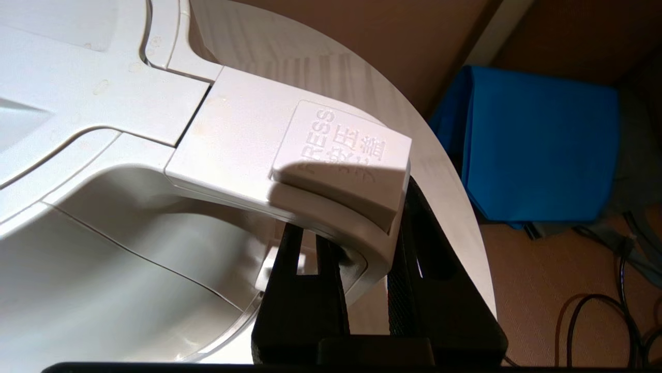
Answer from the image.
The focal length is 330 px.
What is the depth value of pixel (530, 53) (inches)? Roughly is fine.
The estimated depth of pixel (530, 53) from the camera is 21 in.

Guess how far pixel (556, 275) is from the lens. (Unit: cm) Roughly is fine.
The distance between the lens and pixel (556, 275) is 53 cm.

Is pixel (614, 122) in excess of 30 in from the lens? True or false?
False.

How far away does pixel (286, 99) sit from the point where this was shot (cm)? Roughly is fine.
Along the camera's viewing axis, pixel (286, 99) is 8 cm out.

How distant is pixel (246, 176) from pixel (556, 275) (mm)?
The actual distance between pixel (556, 275) and pixel (246, 176) is close to 611 mm.

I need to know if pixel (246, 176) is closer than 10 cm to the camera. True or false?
True.

